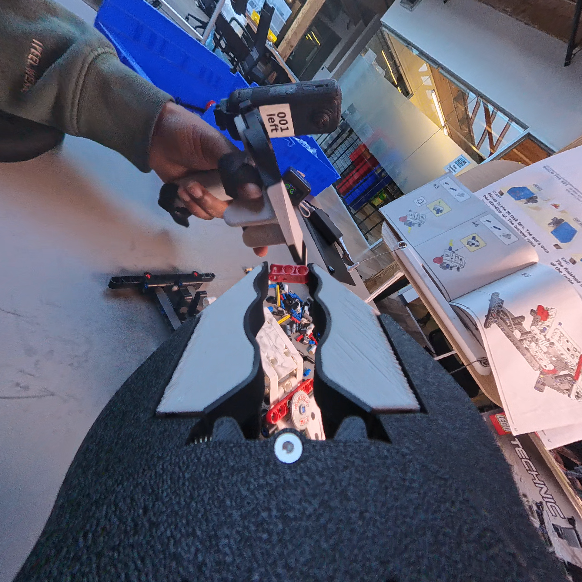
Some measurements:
Could you check which is nearer to the camera, the red beam at pixel (288, 273) or the blue bin at pixel (176, 59)?
A) the blue bin
B) the red beam
Answer:
B
How much greater is the camera distance to point (130, 173) than to the black beam assembly at pixel (167, 289)?
A) 62mm
B) 99mm
C) 158mm
Answer:
A
What's the 3D distance the open instruction booklet at pixel (472, 239) to the red beam at pixel (288, 273)?
A) 558mm
B) 348mm
Answer:
B
Tell me which of the open instruction booklet at pixel (472, 239) and the grey table at pixel (63, 315) is more distant from the lens.
A) the open instruction booklet
B) the grey table
Answer:
A
farther from camera: point (540, 170) or point (559, 276)?
A) point (540, 170)
B) point (559, 276)
Answer:
A
I'm wondering how far the grey table at pixel (63, 315) is from the blue bin at pixel (176, 59).
A) 325mm
B) 518mm
Answer:
B
When you look at this picture and think about how far things are from the camera, which would you say is nearer, point (307, 548) or point (395, 309)?
A) point (307, 548)
B) point (395, 309)
Answer:
A
